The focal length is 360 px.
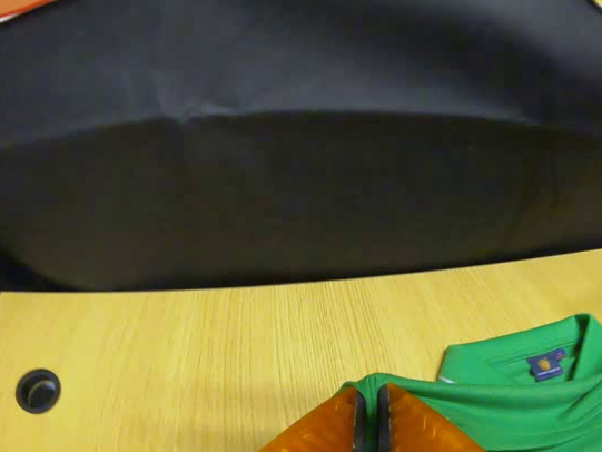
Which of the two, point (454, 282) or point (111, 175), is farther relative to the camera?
point (454, 282)

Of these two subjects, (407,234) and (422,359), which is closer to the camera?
(422,359)

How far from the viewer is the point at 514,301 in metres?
0.277

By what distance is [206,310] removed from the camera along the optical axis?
0.293 m

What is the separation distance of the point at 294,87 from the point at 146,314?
243mm

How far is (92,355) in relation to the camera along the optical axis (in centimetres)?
24.3

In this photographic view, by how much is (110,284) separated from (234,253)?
14.0cm

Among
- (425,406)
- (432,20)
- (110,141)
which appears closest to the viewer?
(425,406)

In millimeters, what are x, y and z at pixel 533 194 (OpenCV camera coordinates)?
(220, -39, 287)

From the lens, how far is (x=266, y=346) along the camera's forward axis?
0.254m

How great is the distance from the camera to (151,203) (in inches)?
10.83

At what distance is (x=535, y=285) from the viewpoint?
11.48 inches

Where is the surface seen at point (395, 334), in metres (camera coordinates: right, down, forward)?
(0.071, 0.096, 0.256)

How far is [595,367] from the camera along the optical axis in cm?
18.2

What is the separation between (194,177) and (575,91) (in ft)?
1.107

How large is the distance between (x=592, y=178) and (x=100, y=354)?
1.666 ft

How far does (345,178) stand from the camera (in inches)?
10.74

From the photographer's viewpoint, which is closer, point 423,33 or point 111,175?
point 423,33

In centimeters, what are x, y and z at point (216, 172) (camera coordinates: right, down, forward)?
(-6.6, -4.7, 26.5)

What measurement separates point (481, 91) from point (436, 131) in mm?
53

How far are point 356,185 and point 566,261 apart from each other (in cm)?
27.2

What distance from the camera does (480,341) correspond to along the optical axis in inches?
9.10

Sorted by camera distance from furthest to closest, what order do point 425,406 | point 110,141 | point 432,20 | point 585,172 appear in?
point 585,172
point 110,141
point 432,20
point 425,406
